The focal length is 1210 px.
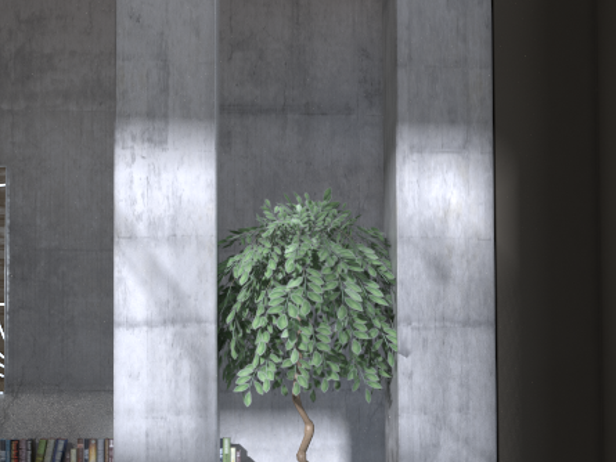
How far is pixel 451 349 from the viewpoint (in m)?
4.96

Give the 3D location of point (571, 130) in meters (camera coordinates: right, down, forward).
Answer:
(1.11, -0.42, 5.09)

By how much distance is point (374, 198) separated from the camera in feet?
27.8

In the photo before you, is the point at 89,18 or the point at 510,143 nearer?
the point at 510,143

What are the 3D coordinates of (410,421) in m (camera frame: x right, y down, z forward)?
(0.42, 0.78, 4.91)

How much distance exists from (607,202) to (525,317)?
0.58 m

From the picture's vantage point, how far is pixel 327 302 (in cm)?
495

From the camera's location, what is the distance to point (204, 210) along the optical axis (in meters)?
4.98

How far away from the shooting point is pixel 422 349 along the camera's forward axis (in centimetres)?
495

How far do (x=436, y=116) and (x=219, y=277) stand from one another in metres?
1.12

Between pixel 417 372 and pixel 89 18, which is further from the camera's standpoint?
pixel 89 18

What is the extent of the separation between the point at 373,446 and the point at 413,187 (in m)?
3.63

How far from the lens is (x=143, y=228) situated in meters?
4.96

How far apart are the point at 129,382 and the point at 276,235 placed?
0.89 metres

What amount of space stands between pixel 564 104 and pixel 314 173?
3524 mm

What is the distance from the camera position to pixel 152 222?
497cm

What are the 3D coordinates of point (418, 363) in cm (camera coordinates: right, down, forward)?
(45, 54, 494)

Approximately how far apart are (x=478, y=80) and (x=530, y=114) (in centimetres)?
26

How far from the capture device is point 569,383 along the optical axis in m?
4.96

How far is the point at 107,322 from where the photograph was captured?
8281 mm

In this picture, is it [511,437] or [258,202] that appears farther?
[258,202]
